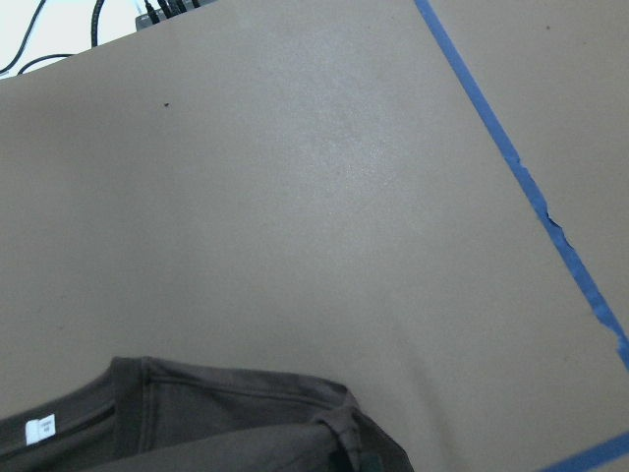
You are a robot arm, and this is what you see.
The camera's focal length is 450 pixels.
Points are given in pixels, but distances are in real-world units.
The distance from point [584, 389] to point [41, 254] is 36.2 centimeters.
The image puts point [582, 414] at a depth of 26.1 centimeters.
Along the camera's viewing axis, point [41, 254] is 31.9 centimeters out.
